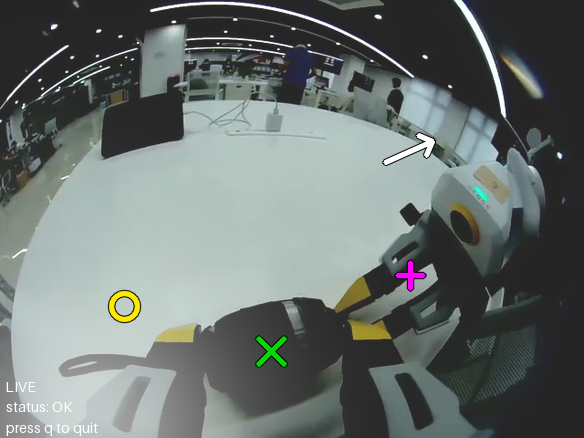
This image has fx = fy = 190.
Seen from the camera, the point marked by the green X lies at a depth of 7.2 cm.
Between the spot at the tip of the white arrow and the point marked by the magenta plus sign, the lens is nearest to the point marked by the magenta plus sign.
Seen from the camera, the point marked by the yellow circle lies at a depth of 13.1 cm.
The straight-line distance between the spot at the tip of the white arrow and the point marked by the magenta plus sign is 459.6 cm.
